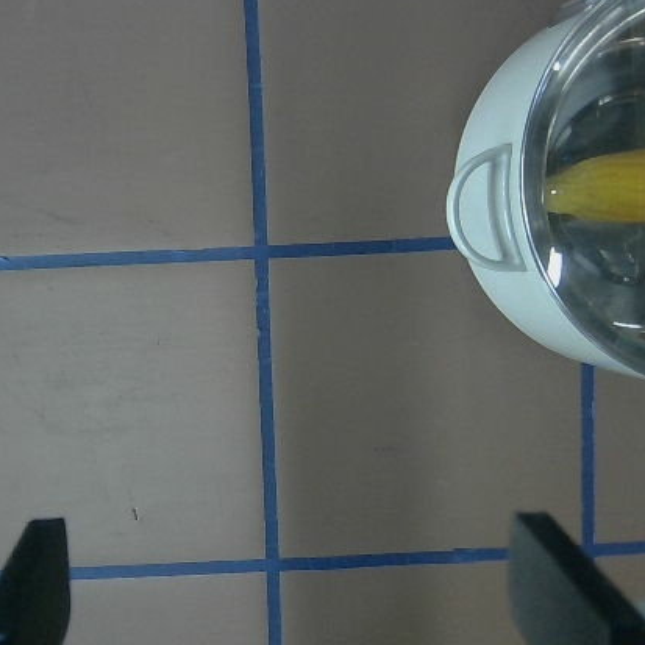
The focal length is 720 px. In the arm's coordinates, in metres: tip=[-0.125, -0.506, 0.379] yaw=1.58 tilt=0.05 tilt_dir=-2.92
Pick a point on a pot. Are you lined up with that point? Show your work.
Pot: at (492, 194)
Going straight down, the gripper lands at: (249, 323)
Error right in the picture ≈ 0.141 m
Error up in the picture ≈ 0.088 m
Picture right, in the arm's axes = (cos(yaw), sin(yaw)) = (cos(1.58), sin(1.58)) = (-0.009, 1.000)
Picture up, in the arm's axes = (-sin(yaw), cos(yaw)) = (-1.000, -0.009)
Move = error right · picture right + error up · picture up = 0.141 · (-0.009, 1.000) + 0.088 · (-1.000, -0.009) = (-0.089, 0.140) m
Goal = tip + move = (-0.125, -0.506) + (-0.089, 0.140) = (-0.214, -0.366) m
Distance to move = √((-0.089)² + 0.140²) = 0.166 m
Lined up (within 0.02 m)? 0.166 ≥ 0.02, so no
